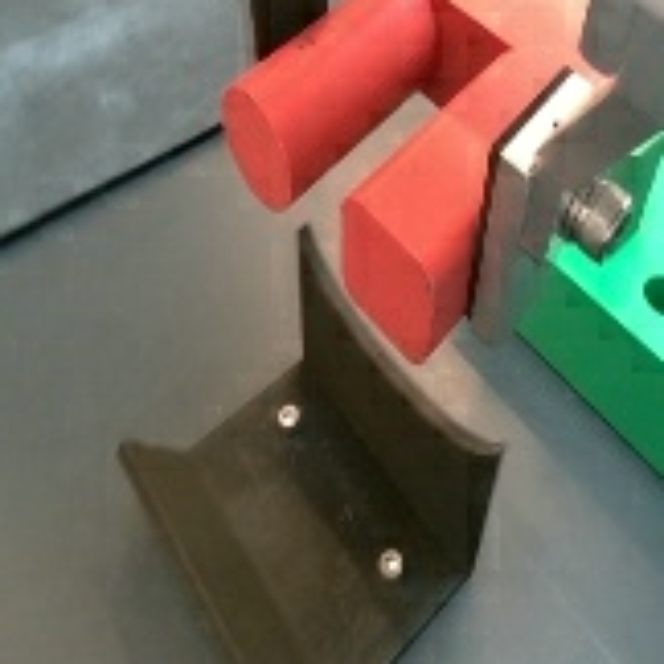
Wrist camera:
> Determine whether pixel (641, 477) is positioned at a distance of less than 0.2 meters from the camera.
no
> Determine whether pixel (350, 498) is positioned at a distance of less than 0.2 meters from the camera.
no
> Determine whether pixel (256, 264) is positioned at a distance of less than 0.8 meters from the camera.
yes
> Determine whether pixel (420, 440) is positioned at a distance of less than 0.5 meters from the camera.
yes
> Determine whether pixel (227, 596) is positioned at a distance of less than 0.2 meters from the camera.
no
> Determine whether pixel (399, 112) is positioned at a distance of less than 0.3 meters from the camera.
no
